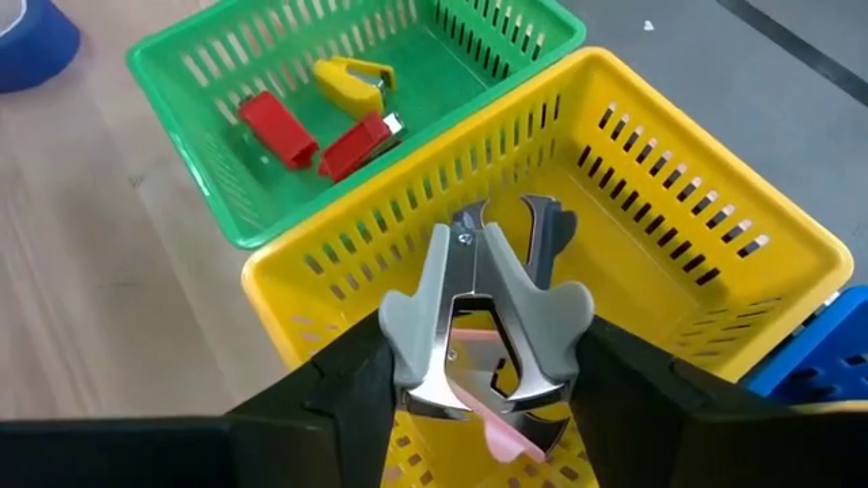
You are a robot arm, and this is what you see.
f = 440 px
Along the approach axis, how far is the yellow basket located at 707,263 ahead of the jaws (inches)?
That'd be 2 in.
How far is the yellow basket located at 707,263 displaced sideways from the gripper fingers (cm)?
About 9 cm right, I think.
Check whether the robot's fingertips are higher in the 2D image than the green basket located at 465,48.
No.
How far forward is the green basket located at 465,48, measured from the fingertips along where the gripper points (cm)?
That'd be 15 cm.
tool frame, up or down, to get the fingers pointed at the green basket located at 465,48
The gripper should go up.
